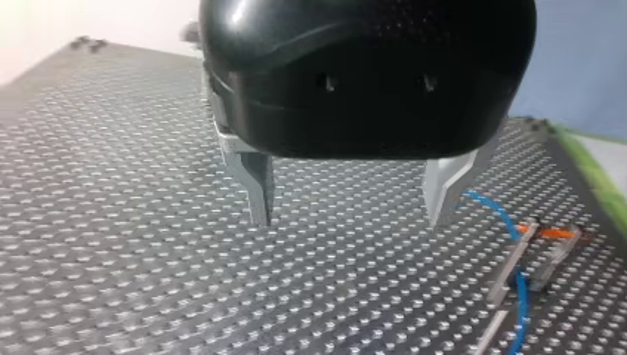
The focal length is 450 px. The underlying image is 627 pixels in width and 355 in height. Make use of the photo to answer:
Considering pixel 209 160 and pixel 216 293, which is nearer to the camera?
pixel 216 293

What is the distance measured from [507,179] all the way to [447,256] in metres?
0.214

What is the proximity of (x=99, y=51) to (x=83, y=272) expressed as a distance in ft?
1.604

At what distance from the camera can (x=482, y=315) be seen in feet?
1.329

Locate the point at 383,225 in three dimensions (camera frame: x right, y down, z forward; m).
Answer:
(0.071, 0.037, 0.486)

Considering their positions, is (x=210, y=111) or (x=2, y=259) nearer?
(x=2, y=259)

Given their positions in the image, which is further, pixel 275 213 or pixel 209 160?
pixel 209 160

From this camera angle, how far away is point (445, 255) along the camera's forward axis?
463mm

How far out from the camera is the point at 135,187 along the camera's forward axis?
0.468 metres

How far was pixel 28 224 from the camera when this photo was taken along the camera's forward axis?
40.3 centimetres

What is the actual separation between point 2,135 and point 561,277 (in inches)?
24.51

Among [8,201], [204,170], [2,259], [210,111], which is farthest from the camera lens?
[210,111]

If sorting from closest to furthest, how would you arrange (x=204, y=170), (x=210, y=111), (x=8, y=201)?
(x=8, y=201), (x=204, y=170), (x=210, y=111)

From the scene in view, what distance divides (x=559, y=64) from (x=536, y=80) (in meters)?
0.046

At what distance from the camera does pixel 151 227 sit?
0.426 metres

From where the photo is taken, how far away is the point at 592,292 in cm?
45.7

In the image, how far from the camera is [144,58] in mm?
731

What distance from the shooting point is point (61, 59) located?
67.5 centimetres

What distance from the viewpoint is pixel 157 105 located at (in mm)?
615

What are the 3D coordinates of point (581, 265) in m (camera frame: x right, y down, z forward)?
(0.284, 0.080, 0.487)

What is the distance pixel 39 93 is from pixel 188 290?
39.2 cm

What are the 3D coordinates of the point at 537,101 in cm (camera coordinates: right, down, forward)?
(40.7, -16.8, 83.8)

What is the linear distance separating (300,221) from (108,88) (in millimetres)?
363
